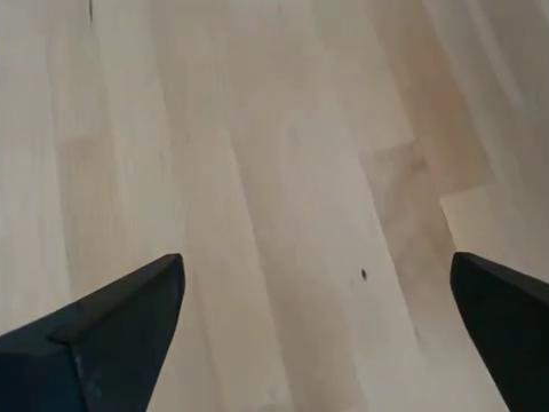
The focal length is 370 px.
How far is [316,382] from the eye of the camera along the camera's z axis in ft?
0.821

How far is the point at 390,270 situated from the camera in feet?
0.871

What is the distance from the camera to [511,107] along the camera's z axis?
0.291 m

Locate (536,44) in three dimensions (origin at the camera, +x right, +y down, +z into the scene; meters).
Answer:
(0.219, -0.135, 0.303)

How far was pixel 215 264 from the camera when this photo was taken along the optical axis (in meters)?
0.274

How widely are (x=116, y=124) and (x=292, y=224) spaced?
16.6cm

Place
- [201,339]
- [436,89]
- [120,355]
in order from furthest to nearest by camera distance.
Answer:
[436,89] → [201,339] → [120,355]

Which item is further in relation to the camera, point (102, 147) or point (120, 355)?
point (102, 147)

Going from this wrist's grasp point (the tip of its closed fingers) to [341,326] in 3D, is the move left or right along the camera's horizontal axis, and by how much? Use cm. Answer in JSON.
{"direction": "right", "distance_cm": 3.3}

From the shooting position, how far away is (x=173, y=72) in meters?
0.316

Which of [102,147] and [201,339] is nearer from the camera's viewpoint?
[201,339]

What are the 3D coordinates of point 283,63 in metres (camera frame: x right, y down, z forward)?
(0.007, -0.119, 0.312)

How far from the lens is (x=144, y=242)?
28.1 centimetres

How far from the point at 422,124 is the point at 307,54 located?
111 mm

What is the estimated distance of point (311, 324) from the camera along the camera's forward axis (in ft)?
0.852

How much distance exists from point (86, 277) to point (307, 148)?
0.192m

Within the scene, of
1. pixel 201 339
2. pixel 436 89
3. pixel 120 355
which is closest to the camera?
pixel 120 355

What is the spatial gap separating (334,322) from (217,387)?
91mm

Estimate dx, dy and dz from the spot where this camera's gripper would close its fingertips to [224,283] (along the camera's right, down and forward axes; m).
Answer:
(-0.049, 0.037, 0.161)

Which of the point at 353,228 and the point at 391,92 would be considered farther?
the point at 391,92

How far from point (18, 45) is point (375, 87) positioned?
313 millimetres

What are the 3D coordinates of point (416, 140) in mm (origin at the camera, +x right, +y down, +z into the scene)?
(111, -51, 289)

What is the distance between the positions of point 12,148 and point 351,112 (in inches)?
10.93

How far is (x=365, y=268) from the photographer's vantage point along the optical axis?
0.876 feet

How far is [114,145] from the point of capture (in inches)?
11.89

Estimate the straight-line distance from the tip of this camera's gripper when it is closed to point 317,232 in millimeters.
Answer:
167

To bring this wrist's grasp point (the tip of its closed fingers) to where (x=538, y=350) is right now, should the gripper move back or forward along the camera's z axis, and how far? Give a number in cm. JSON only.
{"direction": "back", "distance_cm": 3.5}
